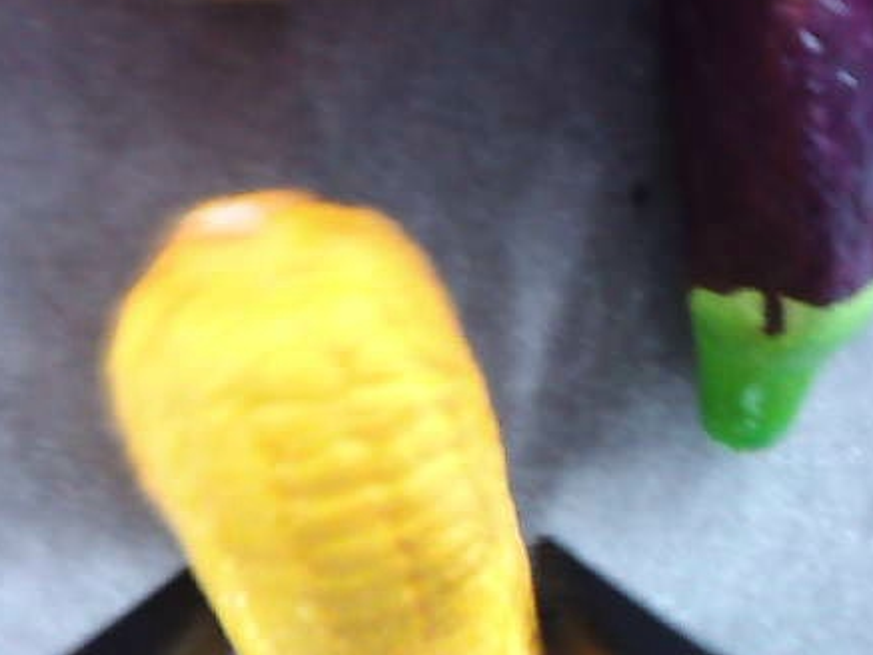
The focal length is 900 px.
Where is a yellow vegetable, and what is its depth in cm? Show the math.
Pixel: (334, 526)
Opposite edges: (207, 595), (510, 494)
Apparent size = sqrt((510 - 207)^2 + (595 - 494)^2) = 319 px
Actual size: about 3.8 cm
Depth = focal length * actual size / apparent size = 900 * 3.8 / 319 = 10.7 cm
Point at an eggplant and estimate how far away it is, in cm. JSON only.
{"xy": [802, 126], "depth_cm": 11.1}
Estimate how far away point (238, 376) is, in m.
0.098
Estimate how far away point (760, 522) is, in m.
0.161
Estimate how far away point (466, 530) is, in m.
0.105
